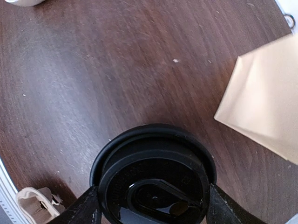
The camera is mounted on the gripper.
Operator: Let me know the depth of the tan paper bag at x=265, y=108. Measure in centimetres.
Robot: about 12.6 cm
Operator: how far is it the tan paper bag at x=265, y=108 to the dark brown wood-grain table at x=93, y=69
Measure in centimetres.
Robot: about 22.5 cm
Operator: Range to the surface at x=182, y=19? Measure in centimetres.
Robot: about 21.6 cm
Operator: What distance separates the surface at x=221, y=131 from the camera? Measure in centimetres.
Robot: about 23.0 cm
